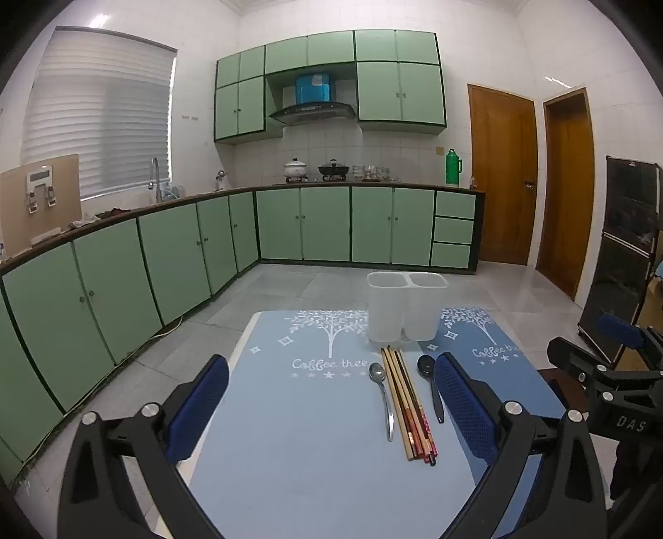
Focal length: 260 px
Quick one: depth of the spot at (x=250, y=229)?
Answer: It's roughly 234.4 centimetres from the lens.
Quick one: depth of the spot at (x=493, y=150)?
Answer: It's roughly 209.5 centimetres from the lens.
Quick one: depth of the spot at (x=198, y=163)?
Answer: It's roughly 214.8 centimetres from the lens.
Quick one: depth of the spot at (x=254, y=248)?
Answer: It's roughly 245.7 centimetres from the lens.
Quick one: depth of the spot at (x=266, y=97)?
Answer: It's roughly 203.3 centimetres from the lens.
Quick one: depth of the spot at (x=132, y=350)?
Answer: It's roughly 108.4 centimetres from the lens.
